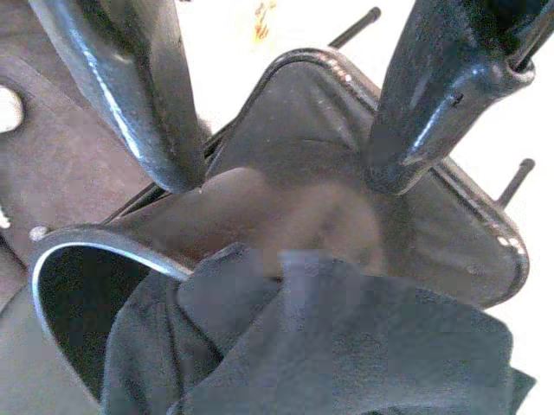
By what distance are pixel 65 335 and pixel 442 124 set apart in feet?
1.013

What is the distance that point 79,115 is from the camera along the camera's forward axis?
0.688 meters

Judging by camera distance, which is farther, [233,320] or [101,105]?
[233,320]

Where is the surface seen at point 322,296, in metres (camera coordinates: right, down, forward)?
(0.015, 0.028, 0.112)

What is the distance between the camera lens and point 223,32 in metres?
0.871

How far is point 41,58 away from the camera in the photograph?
732mm

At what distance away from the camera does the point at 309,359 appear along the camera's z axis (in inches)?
3.98

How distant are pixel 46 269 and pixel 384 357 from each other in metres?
0.224

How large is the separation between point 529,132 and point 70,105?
34.43 inches

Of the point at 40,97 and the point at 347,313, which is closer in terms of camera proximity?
the point at 347,313

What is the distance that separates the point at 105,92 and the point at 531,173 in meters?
0.788

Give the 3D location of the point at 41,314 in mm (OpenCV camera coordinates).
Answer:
(-168, 76, 248)

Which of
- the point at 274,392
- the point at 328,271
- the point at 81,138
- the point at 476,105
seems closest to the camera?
the point at 476,105

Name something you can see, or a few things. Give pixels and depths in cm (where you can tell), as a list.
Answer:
- chair seat (346,173)
- dark cloth (328,346): 10.4 cm

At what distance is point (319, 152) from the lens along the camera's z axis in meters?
0.395

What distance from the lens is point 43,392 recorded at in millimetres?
356

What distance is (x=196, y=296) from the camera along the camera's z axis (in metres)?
0.143

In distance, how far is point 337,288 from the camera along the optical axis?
0.114 metres
